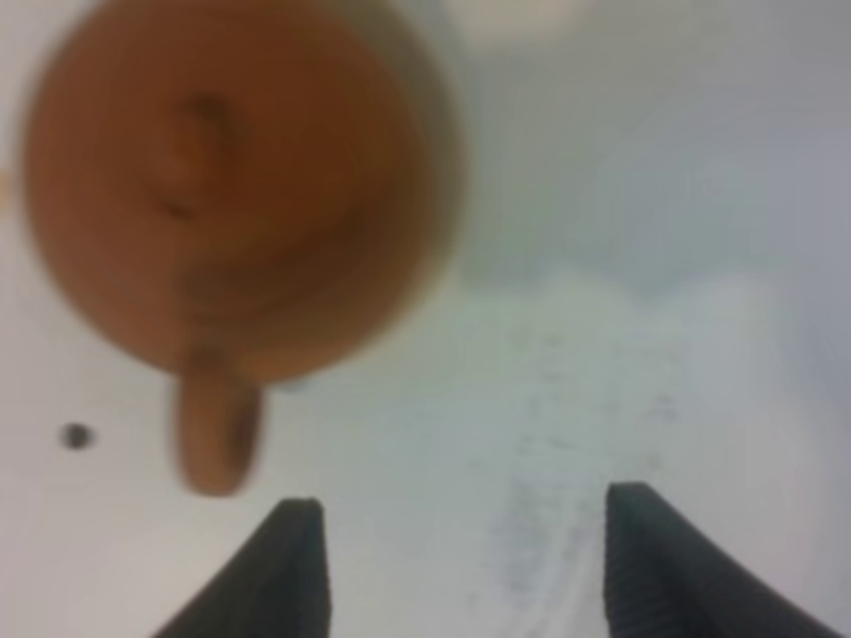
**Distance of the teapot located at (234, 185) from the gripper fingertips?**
0.114m from the fingertips.

